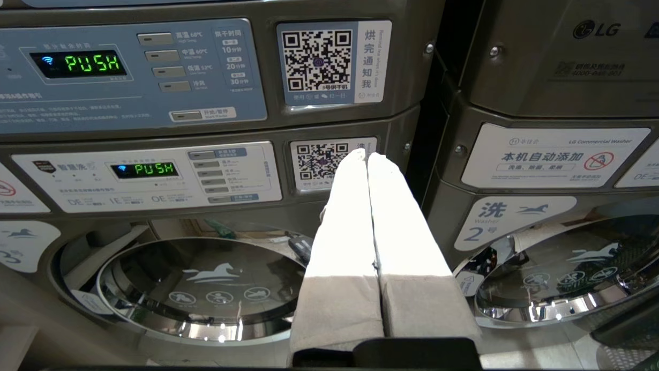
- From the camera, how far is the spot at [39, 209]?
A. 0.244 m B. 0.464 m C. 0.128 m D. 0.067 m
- B
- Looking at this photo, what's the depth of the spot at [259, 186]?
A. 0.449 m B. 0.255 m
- A
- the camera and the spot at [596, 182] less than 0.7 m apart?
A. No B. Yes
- B
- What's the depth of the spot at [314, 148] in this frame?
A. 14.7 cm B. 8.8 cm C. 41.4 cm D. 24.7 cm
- C
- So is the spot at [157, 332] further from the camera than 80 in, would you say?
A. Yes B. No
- B
